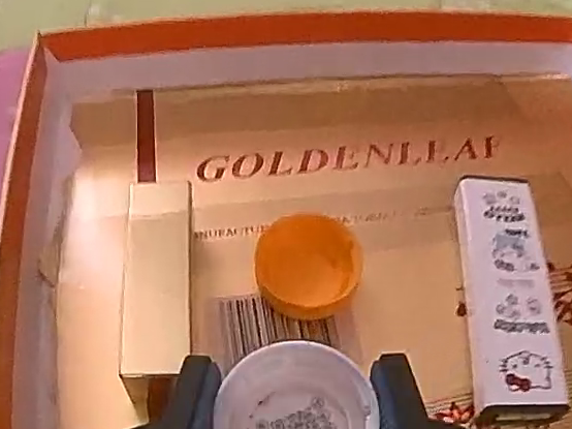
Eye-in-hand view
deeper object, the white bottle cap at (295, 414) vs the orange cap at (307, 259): The orange cap
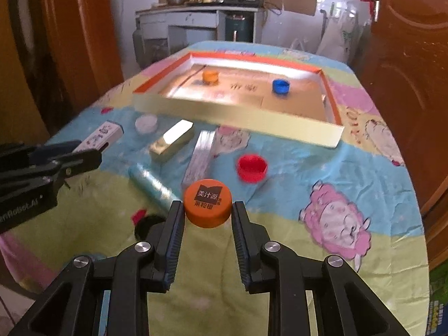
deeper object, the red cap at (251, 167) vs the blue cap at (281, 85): The blue cap
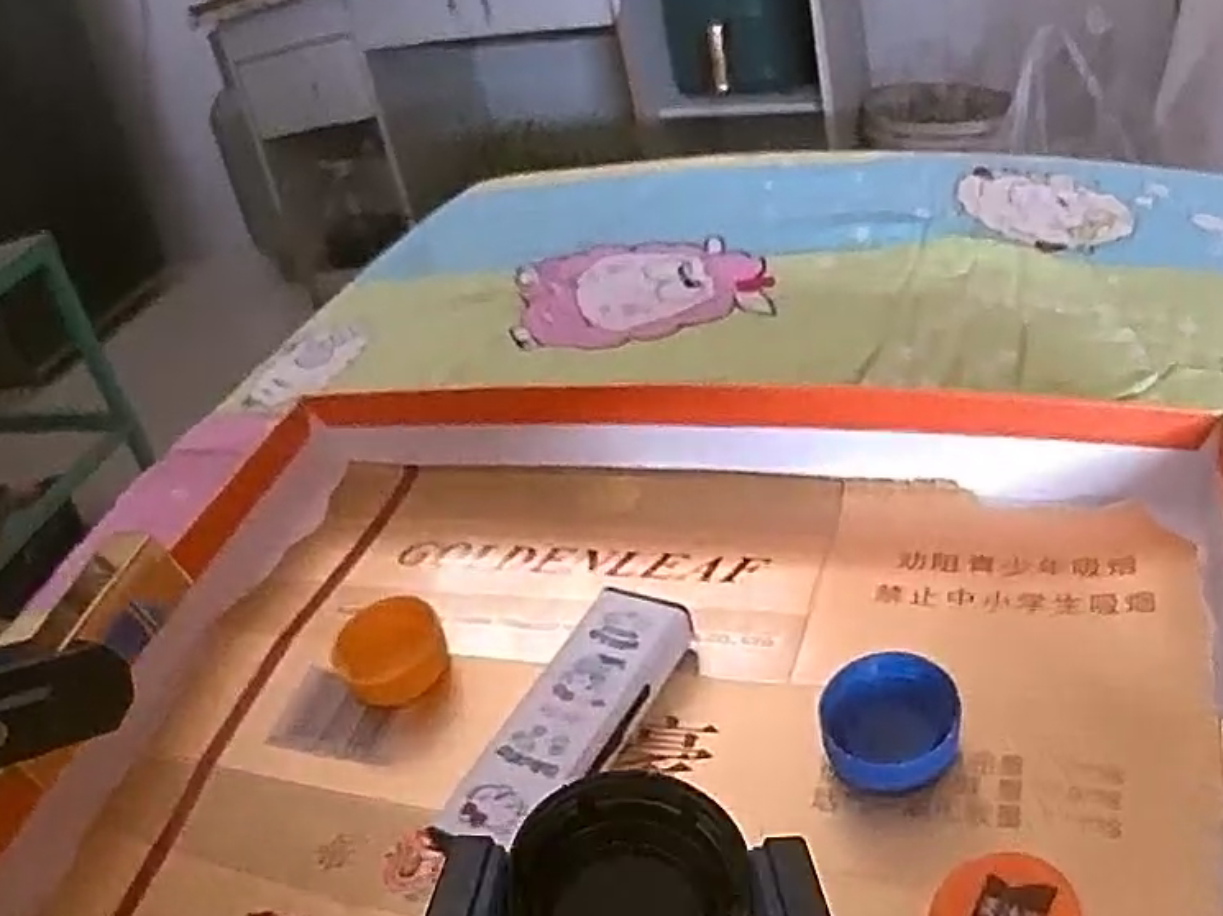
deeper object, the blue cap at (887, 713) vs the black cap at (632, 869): The blue cap
